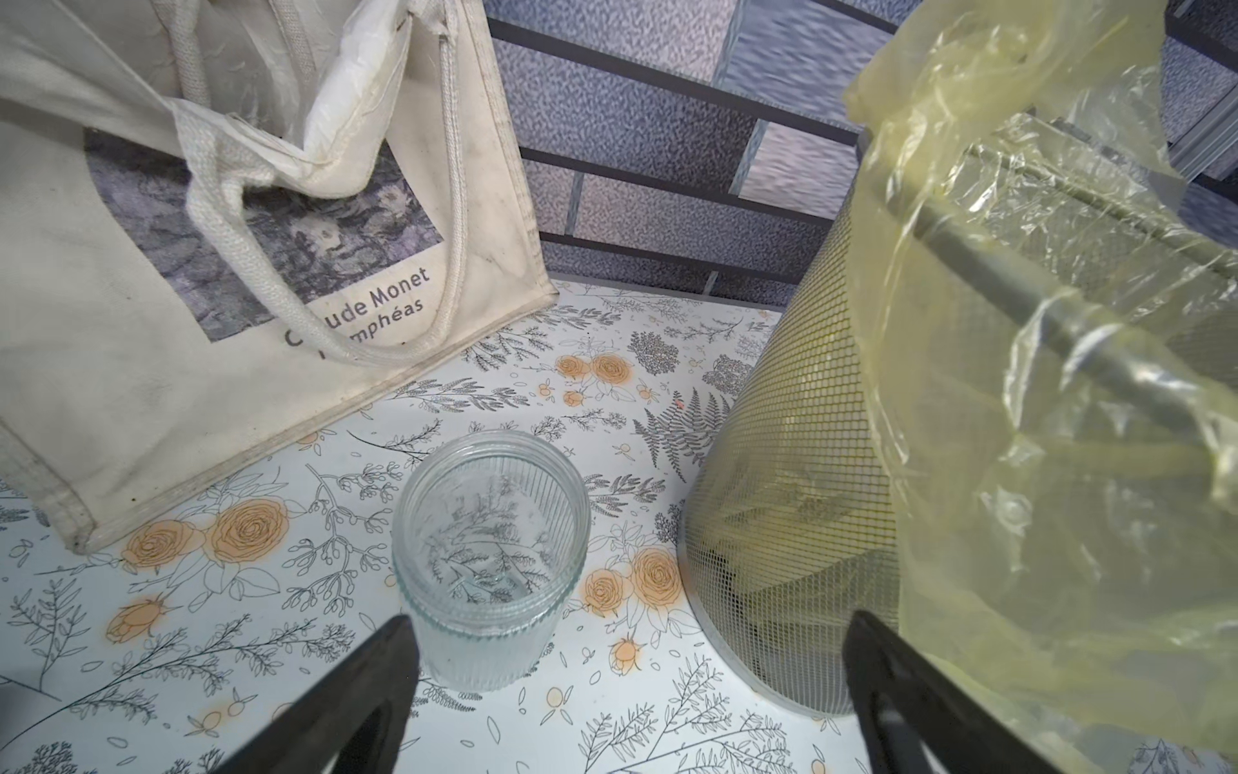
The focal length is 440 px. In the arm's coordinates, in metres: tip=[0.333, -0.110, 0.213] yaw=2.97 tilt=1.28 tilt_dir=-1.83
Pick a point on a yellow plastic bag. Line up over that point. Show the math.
Yellow plastic bag: pixel (1046, 307)
Where the gripper would land: (525, 766)
Gap right in the image ≈ 0.087 m
Gap up in the image ≈ 0.054 m
Image right, in the arm's axes = (cos(yaw), sin(yaw)) = (cos(2.97), sin(2.97)) = (-0.985, 0.171)
Image up, in the arm's axes = (-sin(yaw), cos(yaw)) = (-0.171, -0.985)
Move = gap right · image right + gap up · image up = 0.087 · (-0.985, 0.171) + 0.054 · (-0.171, -0.985) = (-0.095, -0.038) m
Goal = tip + move = (0.333, -0.110) + (-0.095, -0.038) = (0.238, -0.148) m
Length of the move = √((-0.095)² + (-0.038)²) = 0.102 m
Lined up before the move (within 0.02 m)? 0.102 ≥ 0.02, so no
